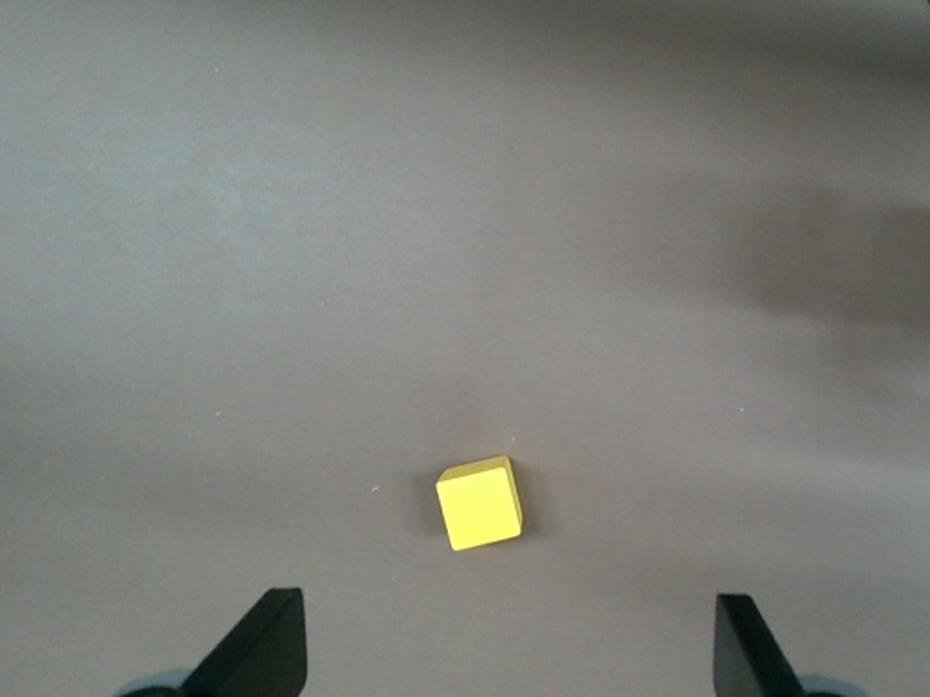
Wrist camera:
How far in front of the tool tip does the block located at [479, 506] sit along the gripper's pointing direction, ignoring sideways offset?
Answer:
approximately 12.1 inches
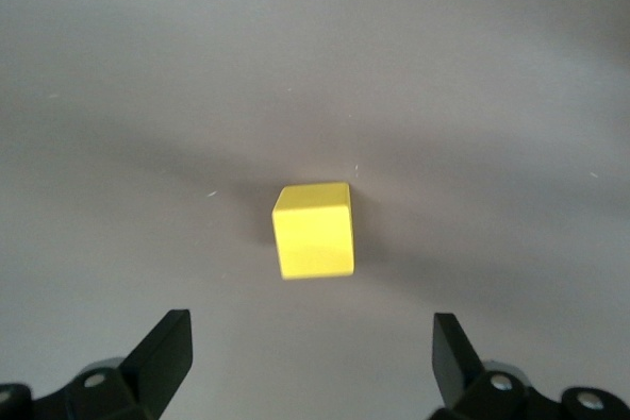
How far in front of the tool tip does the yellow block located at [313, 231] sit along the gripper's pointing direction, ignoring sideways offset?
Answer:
approximately 4.1 inches
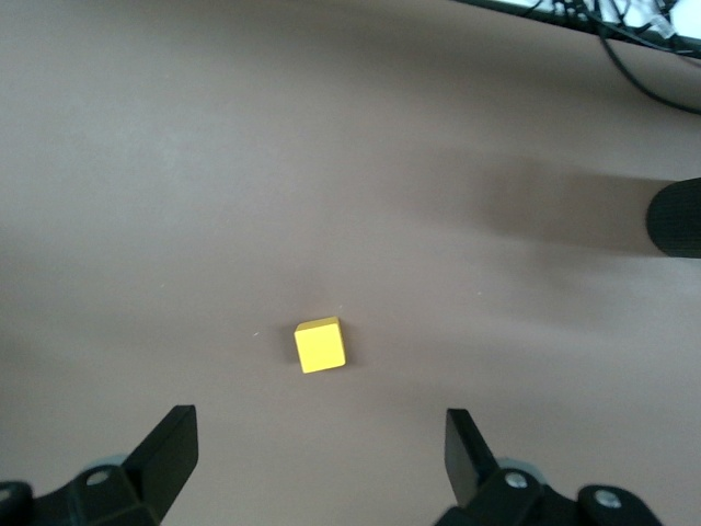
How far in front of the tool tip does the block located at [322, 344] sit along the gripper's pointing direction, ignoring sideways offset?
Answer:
approximately 12.2 inches
